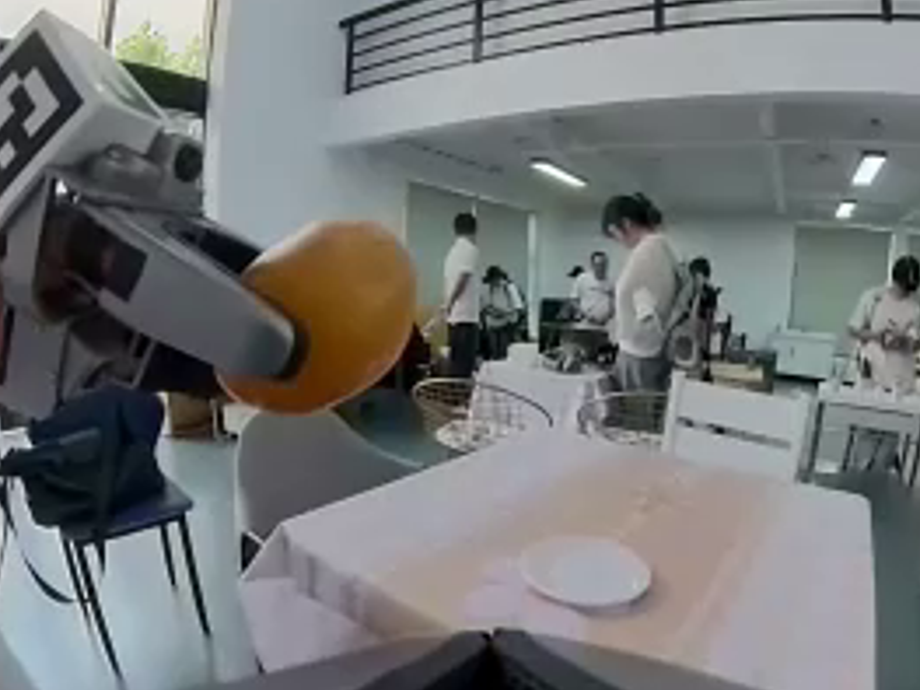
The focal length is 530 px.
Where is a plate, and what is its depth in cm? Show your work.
Pixel: (585, 579)
Endpoints: (519, 576), (652, 576)
Size in pixels = 652 − 519 = 133 px
Physical size ≈ 15.7 cm
Distance from the camera = focal length × physical size / size in pixels = 530 × 15.7 / 133 = 62.6 cm
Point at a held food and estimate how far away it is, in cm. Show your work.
Pixel: (313, 313)
Endpoints: (320, 222), (320, 408)
Size in pixels = 408 − 222 = 186 px
Physical size ≈ 7.3 cm
Distance from the camera = focal length × physical size / size in pixels = 530 × 7.3 / 186 = 20.8 cm
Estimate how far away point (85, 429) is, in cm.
137.1
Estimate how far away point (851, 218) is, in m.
5.663
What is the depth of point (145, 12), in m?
3.381
